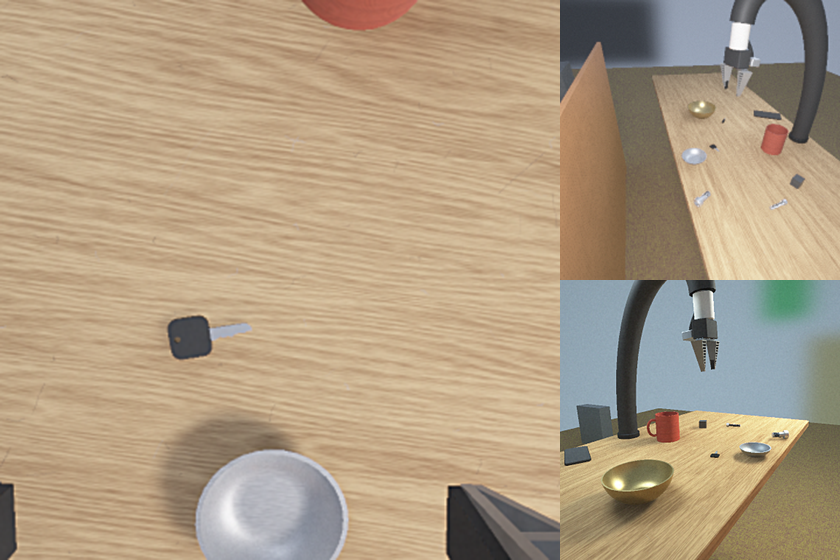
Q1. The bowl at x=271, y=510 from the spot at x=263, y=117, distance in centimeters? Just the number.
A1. 25.9

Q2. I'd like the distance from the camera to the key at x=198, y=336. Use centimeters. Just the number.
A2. 35.9

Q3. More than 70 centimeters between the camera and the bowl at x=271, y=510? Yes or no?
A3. no

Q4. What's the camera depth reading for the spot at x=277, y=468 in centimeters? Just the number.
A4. 37.2

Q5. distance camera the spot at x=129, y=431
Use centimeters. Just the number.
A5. 36.8

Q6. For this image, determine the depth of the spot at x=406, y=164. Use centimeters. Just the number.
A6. 35.4

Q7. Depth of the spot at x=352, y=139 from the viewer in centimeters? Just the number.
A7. 35.0

